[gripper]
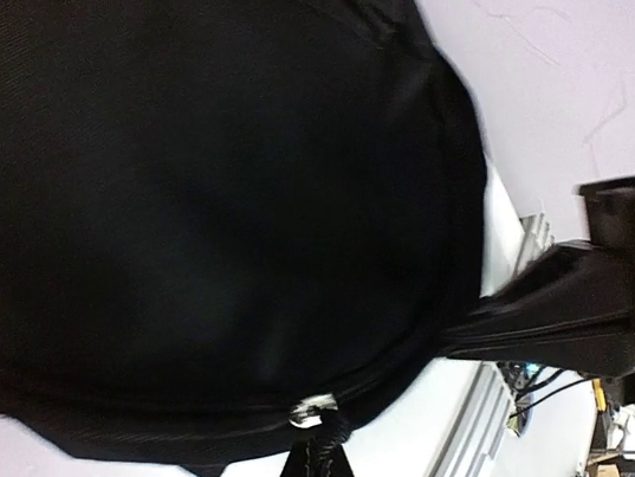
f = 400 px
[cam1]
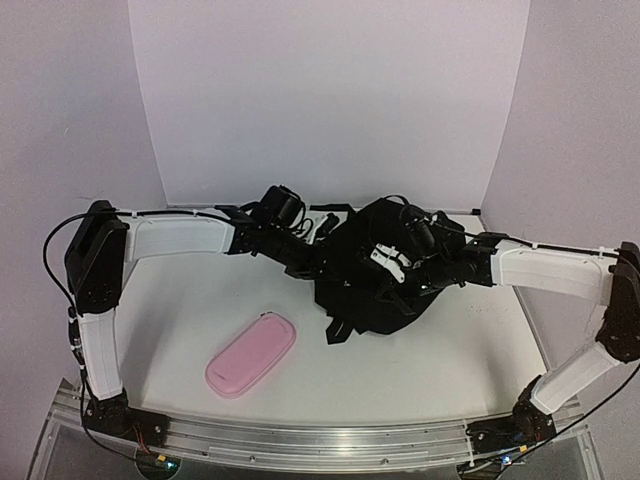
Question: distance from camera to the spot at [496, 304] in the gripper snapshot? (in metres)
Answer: Roughly 0.153 meters

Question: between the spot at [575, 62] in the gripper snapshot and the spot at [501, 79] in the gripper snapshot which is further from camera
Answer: The spot at [501, 79] in the gripper snapshot

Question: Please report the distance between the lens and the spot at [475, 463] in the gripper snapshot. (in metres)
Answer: Roughly 0.371 meters

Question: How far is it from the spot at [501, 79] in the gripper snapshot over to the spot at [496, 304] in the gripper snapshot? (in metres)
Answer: Roughly 0.458 meters

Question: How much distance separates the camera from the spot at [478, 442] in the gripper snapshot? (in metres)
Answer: Roughly 0.382 meters

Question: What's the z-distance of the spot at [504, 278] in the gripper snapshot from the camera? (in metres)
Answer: Roughly 0.506 meters

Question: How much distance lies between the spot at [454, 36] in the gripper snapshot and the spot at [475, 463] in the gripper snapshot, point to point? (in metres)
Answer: Roughly 0.539 meters

